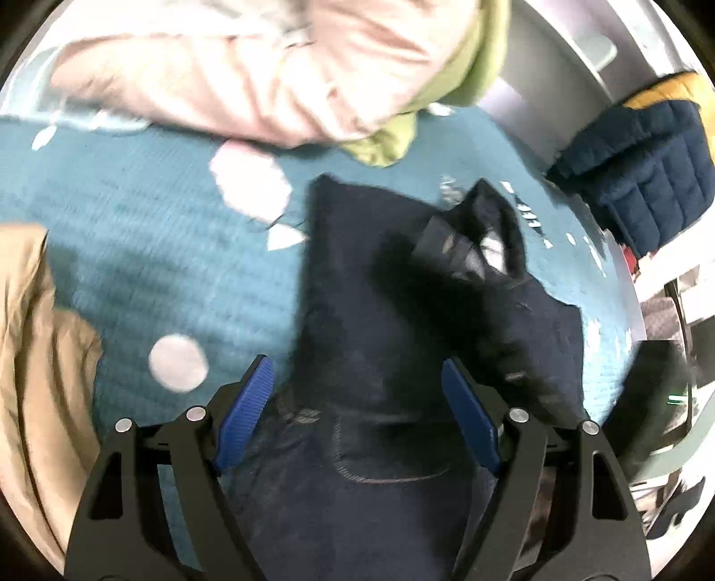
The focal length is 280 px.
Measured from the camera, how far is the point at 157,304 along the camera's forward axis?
0.506ft

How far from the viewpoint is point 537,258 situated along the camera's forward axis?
413 millimetres

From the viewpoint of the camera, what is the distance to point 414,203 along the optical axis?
0.299 metres

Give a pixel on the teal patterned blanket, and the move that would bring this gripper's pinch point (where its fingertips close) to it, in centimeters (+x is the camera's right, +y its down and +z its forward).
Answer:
[147, 249], offset (-15.9, -6.6, 3.1)

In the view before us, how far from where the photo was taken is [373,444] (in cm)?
18.0

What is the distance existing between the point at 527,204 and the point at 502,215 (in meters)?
0.213

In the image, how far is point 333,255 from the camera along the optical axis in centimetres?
22.3

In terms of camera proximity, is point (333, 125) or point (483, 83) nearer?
point (333, 125)

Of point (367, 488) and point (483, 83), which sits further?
point (483, 83)

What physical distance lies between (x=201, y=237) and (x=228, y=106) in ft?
0.381

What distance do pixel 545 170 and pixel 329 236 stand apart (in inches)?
35.29

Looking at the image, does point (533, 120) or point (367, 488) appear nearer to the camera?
point (367, 488)

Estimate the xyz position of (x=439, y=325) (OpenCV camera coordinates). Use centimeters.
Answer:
(7.2, 3.0, 23.6)

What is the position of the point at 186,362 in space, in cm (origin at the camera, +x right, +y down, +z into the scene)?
(-11.3, 4.7, 15.1)

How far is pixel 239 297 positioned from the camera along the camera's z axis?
0.605 ft

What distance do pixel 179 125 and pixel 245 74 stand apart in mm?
89

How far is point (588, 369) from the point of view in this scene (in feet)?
1.273

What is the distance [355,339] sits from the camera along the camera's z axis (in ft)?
0.659
